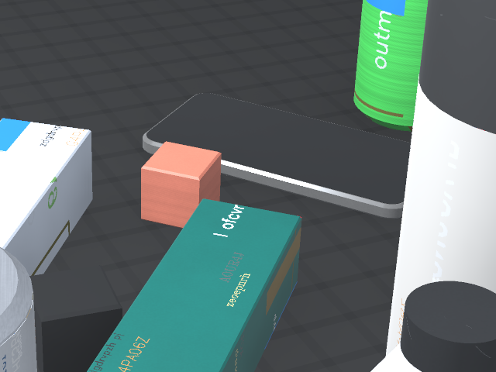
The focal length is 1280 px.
For the cube near 178,183 and the surface at 422,315, how much farther from the camera is the first?
24.4 cm
What is the distance between the camera and the block near 73,318?
48.6 cm
Can you see whether the surface at 346,46 or the surface at 382,87 is farther from the camera?
the surface at 346,46
How far from the camera would you say the phone near 292,153 is?
65.9 cm
How far is the surface at 384,65 from where the picture was taken?
68.7 cm
I'm trying to figure out if the surface at 377,344 or the surface at 370,144 is closer to the camera. Which?
the surface at 377,344
Is the surface at 209,356 in excess of 32 cm from the lens?
yes
